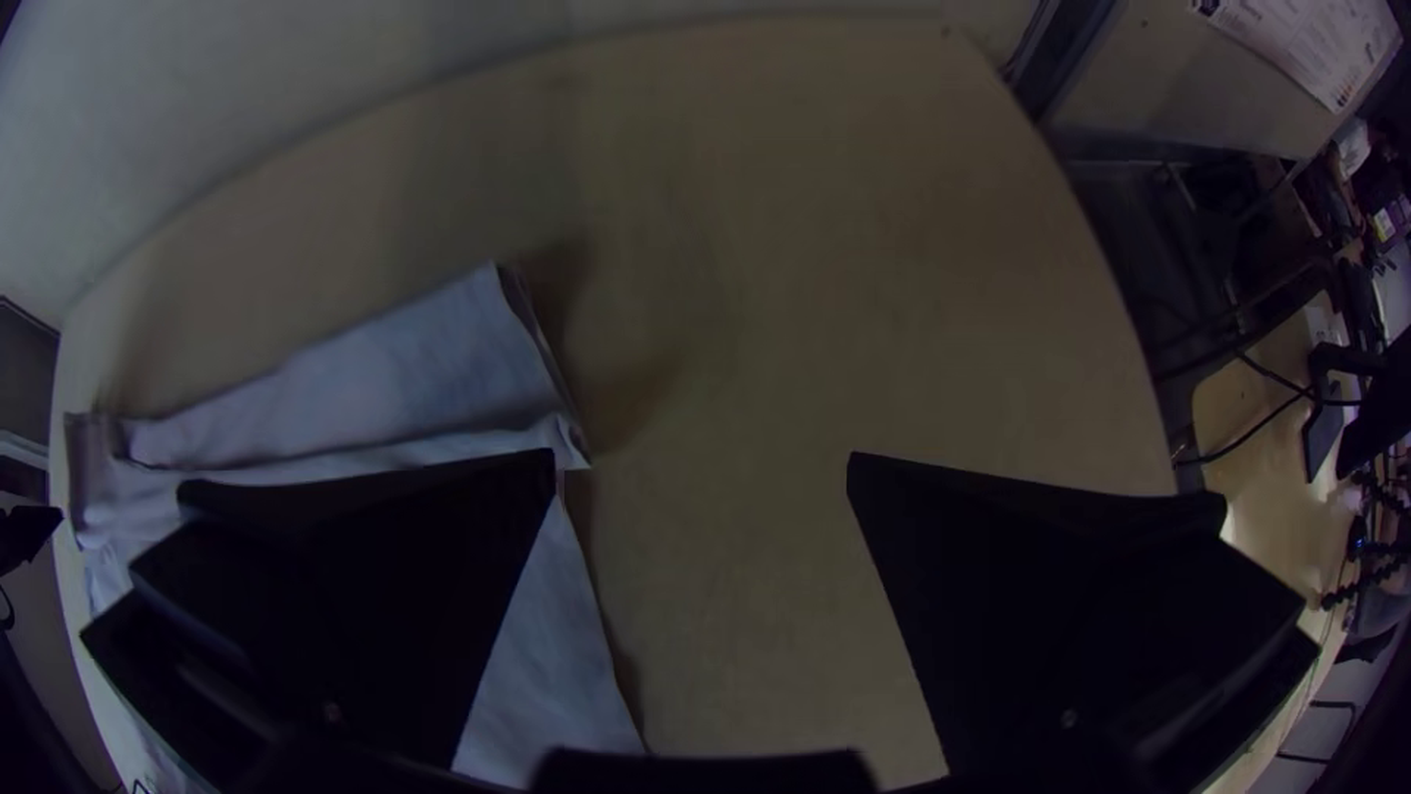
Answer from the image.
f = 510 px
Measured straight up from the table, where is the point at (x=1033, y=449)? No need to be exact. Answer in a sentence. The point at (x=1033, y=449) is 0.00 m above the table.
